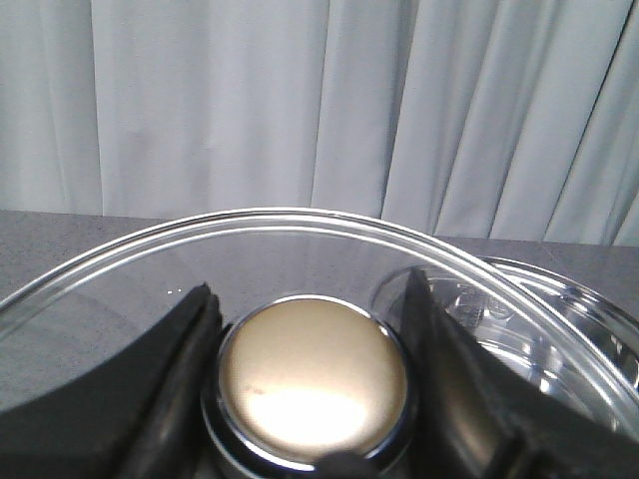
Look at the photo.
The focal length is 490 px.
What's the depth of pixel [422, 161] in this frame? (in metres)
0.747
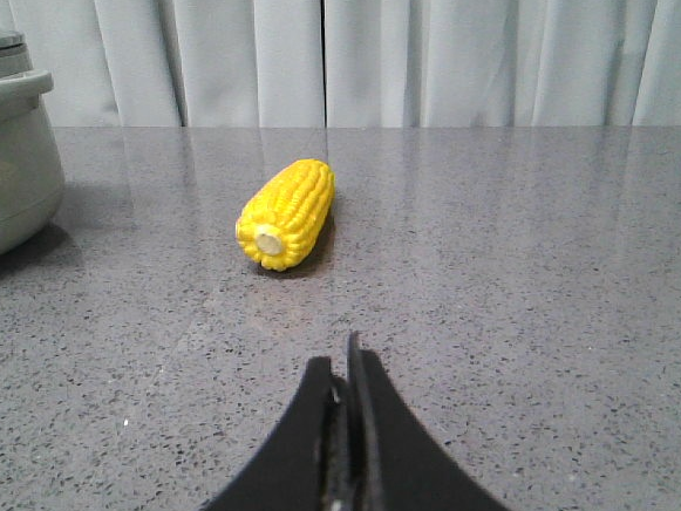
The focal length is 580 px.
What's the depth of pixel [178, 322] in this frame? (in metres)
0.324
